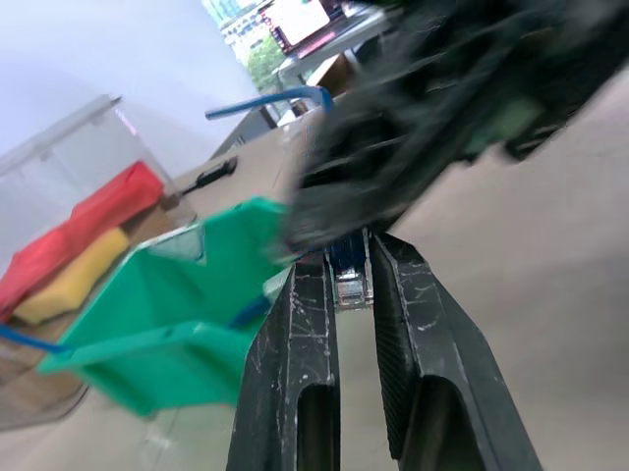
### Which is closer: the surface at (375, 304), the surface at (151, 230)?
the surface at (375, 304)

### what depth is the surface at (123, 455) at
Roughly is fine.
25 cm

### The surface at (404, 326) is less than 3.6 cm from camera, true? Reply YES or NO.
NO

### Estimate how far the surface at (375, 304) lies from the surface at (314, 333) in the physical scene. Roughly is fine.
2 cm

### Is the separation between the surface at (479, 98) and the camera under 3.3 cm? Reply YES or NO.
NO

### From this vantage point, how far off is the surface at (314, 333)? Roughly is fine.
6 cm

